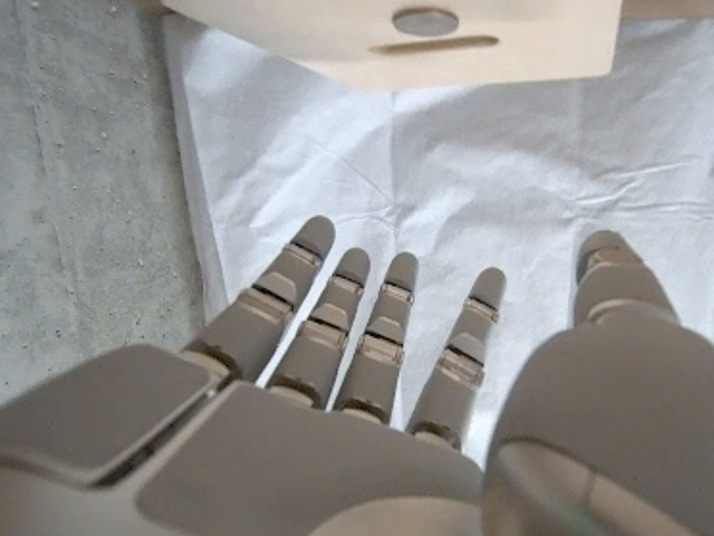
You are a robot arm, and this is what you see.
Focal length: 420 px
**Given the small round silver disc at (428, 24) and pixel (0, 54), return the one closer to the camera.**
The small round silver disc at (428, 24), by the look of it.

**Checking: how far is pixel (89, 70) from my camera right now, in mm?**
It's about 468 mm away.

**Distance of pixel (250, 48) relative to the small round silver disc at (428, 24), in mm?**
Around 387 mm.

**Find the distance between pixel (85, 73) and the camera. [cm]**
Its depth is about 46.4 cm.

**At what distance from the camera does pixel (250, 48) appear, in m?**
About 0.498 m.

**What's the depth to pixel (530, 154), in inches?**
Around 19.1 in.

